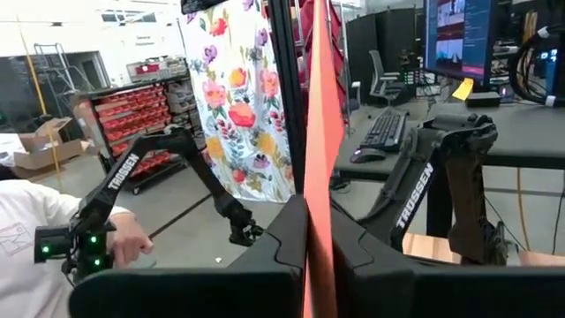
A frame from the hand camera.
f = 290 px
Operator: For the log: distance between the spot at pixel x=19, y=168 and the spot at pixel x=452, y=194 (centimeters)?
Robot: Approximately 232.4 cm.
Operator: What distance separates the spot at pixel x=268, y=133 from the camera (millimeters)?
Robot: Somewhere near 2451 mm.
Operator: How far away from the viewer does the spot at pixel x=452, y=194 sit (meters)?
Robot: I'd estimate 0.498 m.
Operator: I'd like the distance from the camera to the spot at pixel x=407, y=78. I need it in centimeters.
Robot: About 354.8 cm from the camera.
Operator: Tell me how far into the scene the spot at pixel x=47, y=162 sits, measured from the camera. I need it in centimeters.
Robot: I'd estimate 177.6 cm.
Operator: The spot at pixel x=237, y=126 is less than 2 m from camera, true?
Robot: no
